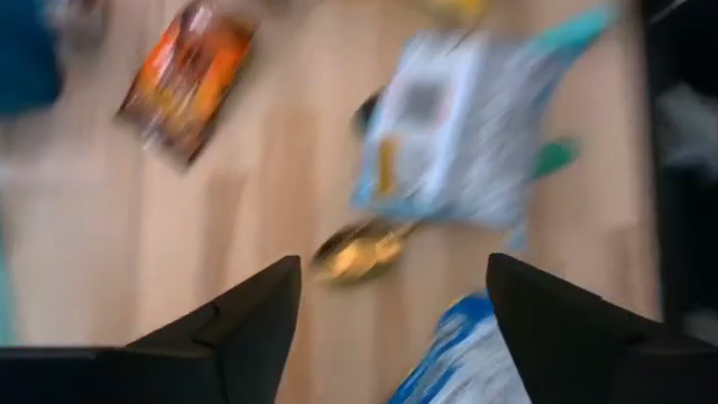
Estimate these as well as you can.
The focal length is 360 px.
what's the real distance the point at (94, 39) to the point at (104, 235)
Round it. 6 inches
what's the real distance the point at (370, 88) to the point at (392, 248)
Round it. 5 inches
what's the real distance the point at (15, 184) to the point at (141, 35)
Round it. 6 inches
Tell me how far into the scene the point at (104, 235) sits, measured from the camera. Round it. 11 inches
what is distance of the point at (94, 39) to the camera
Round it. 12 inches
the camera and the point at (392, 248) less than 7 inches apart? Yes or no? no
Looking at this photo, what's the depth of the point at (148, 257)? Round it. 11 inches
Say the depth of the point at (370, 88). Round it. 11 inches
